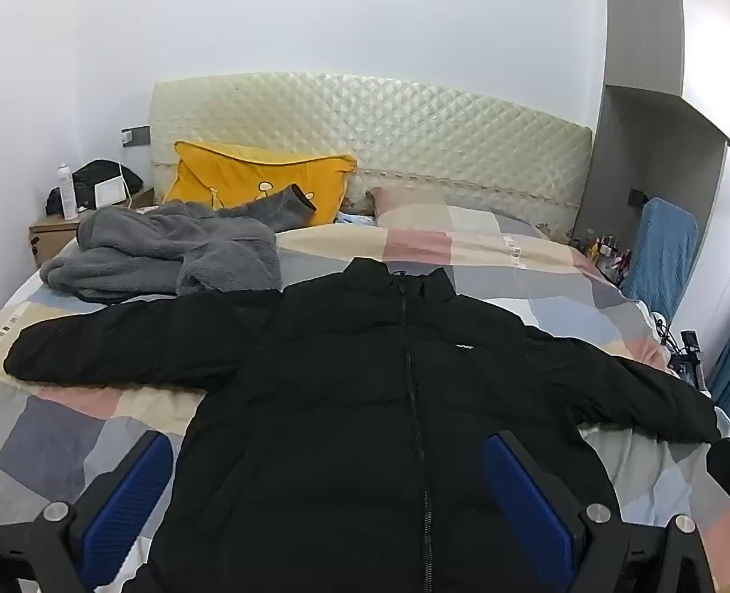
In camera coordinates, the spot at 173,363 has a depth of forty-seven centimetres.
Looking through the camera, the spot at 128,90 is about one hundred fourteen centimetres away.
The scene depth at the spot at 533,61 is one hundred thirteen centimetres.
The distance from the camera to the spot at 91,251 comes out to seventy centimetres.
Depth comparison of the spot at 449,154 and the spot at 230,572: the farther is the spot at 449,154.
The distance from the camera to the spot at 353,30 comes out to one hundred nine centimetres.
